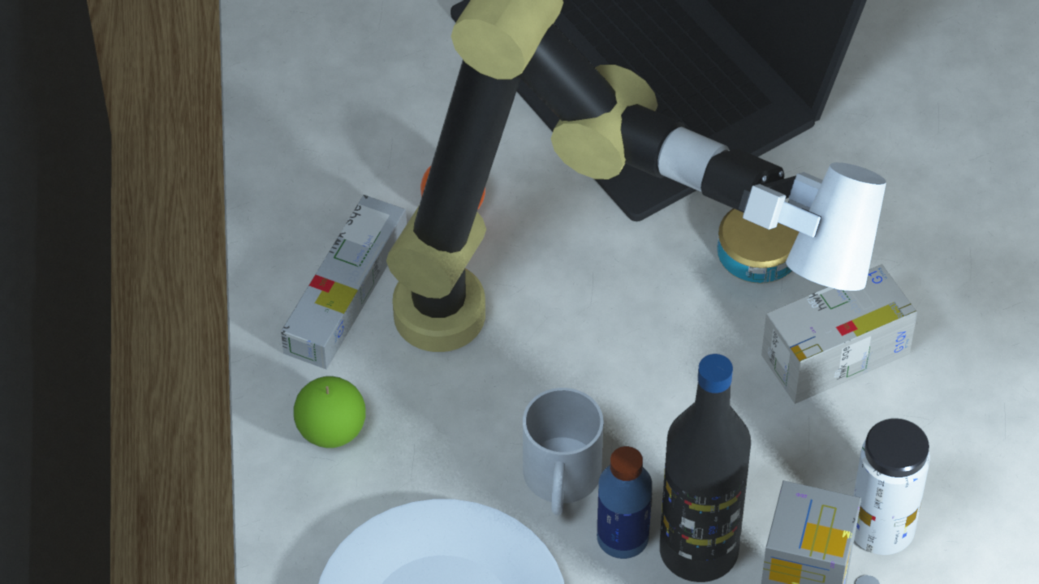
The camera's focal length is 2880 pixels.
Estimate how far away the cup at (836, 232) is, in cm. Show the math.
True size ≈ 10.6 cm
Opposite edges: (822, 284), (855, 165)
Apparent size = √((855 − 822)² + (284 − 165)²) = 123 px
Distance = focal length × true size ÷ apparent size = 2880 × 10.6 ÷ 123 = 248.2 cm
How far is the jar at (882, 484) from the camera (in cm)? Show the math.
True size ≈ 6.2 cm
Opposite edges: (855, 480), (923, 492)
Apparent size = √((923 − 855)² + (492 − 480)²) = 69 px
Distance = focal length × true size ÷ apparent size = 2880 × 6.2 ÷ 69 = 258.8 cm
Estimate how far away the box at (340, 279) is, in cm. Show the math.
True size ≈ 5.6 cm
Opposite edges: (320, 267), (368, 295)
Apparent size = √((368 − 320)² + (295 − 267)²) = 56 px
Distance = focal length × true size ÷ apparent size = 2880 × 5.6 ÷ 56 = 288.0 cm
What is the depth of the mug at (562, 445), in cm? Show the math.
True size ≈ 11.5 cm
Opposite edges: (562, 388), (562, 508)
Apparent size = 508 − 388 = 120 px
Distance = focal length × true size ÷ apparent size = 2880 × 11.5 ÷ 120 = 276.0 cm
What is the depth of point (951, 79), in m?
3.087
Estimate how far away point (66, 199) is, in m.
3.429
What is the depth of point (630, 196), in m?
2.978
